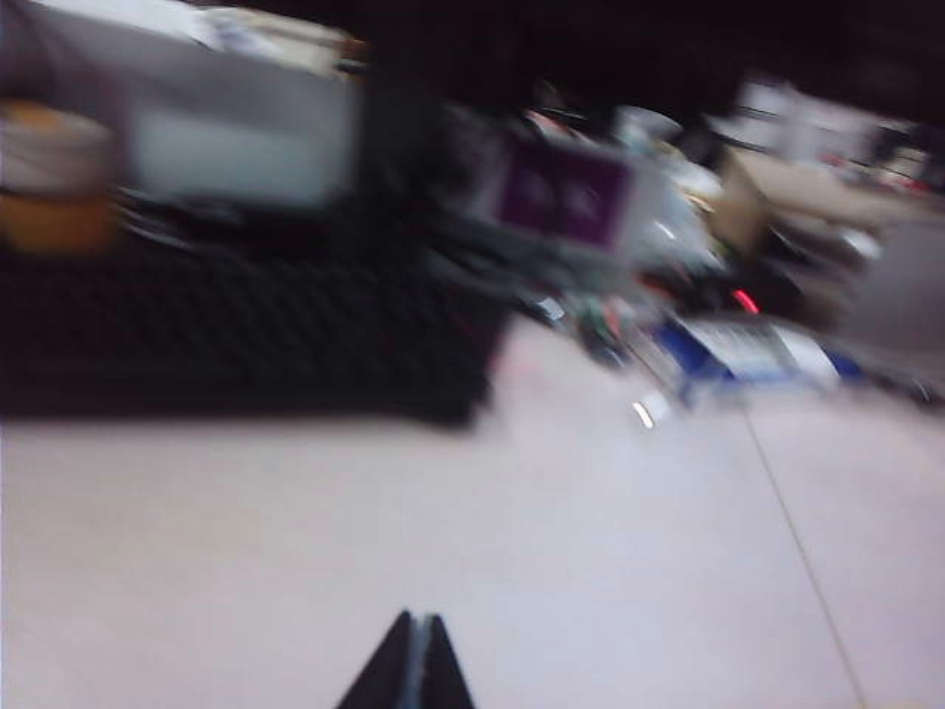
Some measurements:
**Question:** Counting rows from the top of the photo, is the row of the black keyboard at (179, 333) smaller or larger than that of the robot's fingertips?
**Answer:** smaller

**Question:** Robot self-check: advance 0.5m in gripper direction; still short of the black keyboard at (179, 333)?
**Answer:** no

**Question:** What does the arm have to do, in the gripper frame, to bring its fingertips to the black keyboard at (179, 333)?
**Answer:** left: 0.189m, down: 0.116m, forward: 0.316m

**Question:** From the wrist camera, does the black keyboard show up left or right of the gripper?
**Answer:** left

